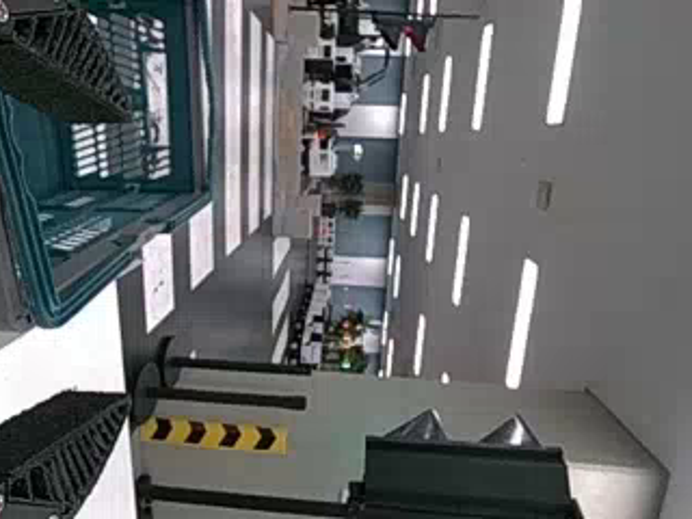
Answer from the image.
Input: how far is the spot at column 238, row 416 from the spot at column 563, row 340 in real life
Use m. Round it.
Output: 2.4
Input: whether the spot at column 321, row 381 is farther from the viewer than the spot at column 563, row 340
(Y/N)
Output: N.
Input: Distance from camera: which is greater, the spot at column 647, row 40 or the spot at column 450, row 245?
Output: spot at column 450, row 245
